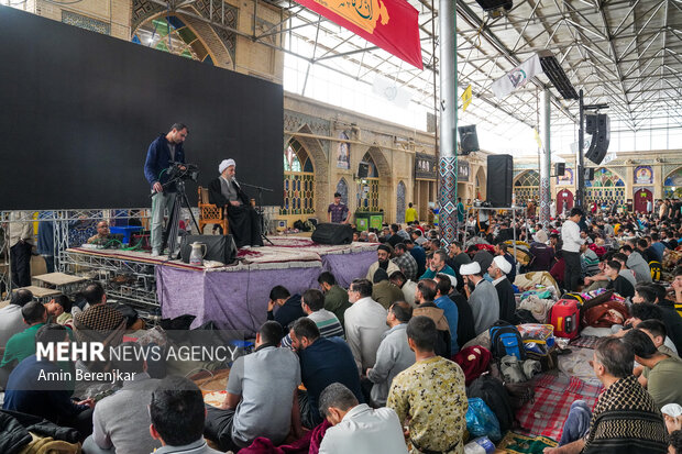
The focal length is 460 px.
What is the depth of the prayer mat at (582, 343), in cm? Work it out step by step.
Opposite edges: (569, 344), (600, 337)
Physical size ≈ 32.3 cm
Size in the image = √((600 - 569)² + (344 - 337)²) = 32 px
Depth = focal length × physical size / size in the image = 460 × 32.3 / 32 = 464.3 cm
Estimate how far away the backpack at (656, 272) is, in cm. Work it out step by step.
Opposite edges: (654, 260), (659, 282)
Physical size ≈ 32.2 cm
Size in the image = √((659 - 654)² + (282 - 260)²) = 23 px
Depth = focal length × physical size / size in the image = 460 × 32.2 / 23 = 644.0 cm
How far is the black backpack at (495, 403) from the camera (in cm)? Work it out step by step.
Opposite edges: (473, 381), (514, 424)
Physical size ≈ 37.6 cm
Size in the image = √((514 - 473)² + (424 - 381)²) = 59 px
Depth = focal length × physical size / size in the image = 460 × 37.6 / 59 = 293.2 cm
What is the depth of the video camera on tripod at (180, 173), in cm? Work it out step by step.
Opposite edges: (165, 172), (198, 172)
Physical size ≈ 34.2 cm
Size in the image = 198 - 165 = 33 px
Depth = focal length × physical size / size in the image = 460 × 34.2 / 33 = 476.7 cm
